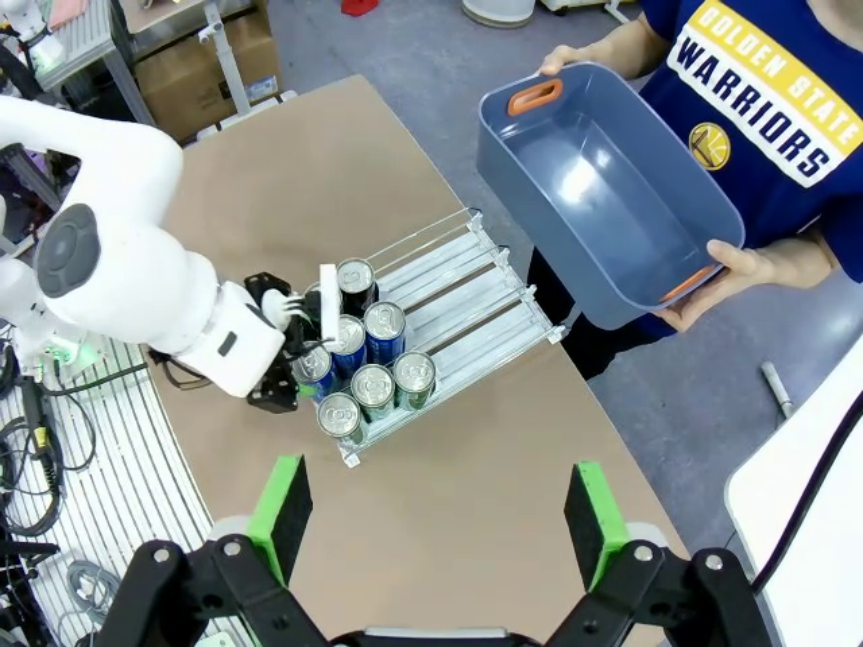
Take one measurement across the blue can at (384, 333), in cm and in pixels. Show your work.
Real size ≈ 4.4 cm
Edges: (367, 333), (403, 333)
Apparent size = 403 − 367 = 36 px
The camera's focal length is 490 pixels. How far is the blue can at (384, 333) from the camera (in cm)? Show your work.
Distance from the camera = focal length × real size ÷ apparent size = 490 × 4.4 ÷ 36 = 59.9 cm
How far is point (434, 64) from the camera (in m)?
2.065
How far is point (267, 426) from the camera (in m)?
0.683
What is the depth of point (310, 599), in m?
0.608
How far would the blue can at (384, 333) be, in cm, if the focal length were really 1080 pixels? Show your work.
Distance from the camera = focal length × real size ÷ apparent size = 1080 × 4.4 ÷ 36 = 132.0 cm
